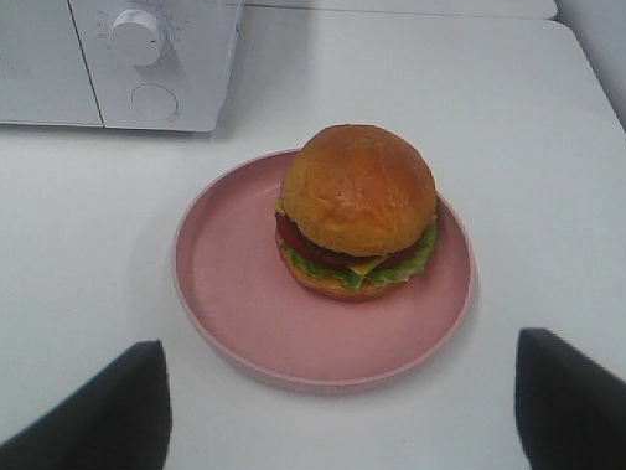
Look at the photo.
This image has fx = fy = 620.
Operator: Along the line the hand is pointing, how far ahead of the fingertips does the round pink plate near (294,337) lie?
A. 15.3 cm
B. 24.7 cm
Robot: B
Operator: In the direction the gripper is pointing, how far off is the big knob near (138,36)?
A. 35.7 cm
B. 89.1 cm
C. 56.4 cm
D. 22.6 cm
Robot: A
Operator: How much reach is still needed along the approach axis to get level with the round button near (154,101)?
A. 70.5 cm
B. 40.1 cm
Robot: B
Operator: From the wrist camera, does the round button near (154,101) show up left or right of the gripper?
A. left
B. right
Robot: A
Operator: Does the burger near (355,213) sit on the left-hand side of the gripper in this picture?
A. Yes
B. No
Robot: B
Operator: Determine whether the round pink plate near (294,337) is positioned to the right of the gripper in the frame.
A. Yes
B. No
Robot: B
